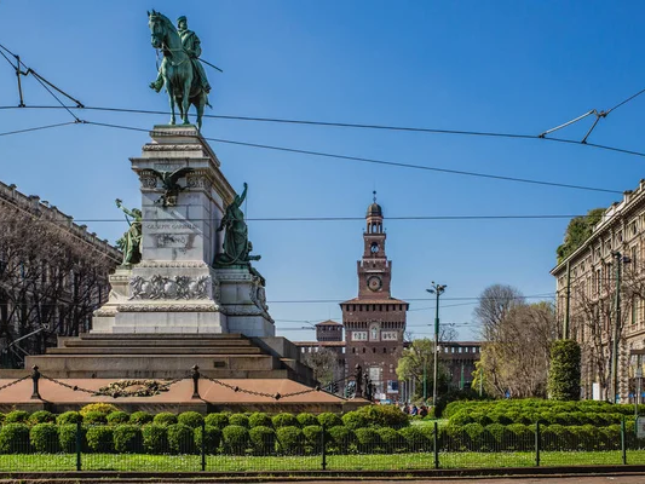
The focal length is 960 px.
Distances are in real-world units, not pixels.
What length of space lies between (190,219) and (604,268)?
2064 inches

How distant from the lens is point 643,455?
23.8 metres

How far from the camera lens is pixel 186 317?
33.2 metres

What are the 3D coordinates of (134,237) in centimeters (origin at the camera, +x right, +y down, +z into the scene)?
(-705, -16, 3589)

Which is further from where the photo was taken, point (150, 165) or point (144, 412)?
point (150, 165)

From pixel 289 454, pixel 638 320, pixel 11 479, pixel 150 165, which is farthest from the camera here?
pixel 638 320

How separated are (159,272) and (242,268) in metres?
3.49

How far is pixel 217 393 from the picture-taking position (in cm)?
2857

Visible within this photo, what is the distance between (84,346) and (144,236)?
445 centimetres

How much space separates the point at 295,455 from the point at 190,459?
265cm

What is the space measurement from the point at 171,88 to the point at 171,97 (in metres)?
0.39

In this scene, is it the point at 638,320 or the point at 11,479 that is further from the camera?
the point at 638,320

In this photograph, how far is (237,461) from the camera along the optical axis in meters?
21.7

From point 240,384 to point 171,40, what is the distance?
1350 cm

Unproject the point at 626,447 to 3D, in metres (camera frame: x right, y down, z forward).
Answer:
(7.57, 5.11, 23.95)

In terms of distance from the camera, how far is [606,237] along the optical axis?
79790 mm

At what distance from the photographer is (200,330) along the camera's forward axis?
3301 cm

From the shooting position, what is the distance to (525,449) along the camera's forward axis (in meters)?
24.1

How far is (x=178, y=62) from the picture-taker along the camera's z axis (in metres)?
35.5

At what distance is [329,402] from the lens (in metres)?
28.2

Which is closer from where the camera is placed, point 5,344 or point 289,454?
point 289,454

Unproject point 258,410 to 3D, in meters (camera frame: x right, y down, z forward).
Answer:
(-1.85, 4.88, 27.64)

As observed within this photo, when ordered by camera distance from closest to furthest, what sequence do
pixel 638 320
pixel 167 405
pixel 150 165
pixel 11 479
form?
pixel 11 479, pixel 167 405, pixel 150 165, pixel 638 320
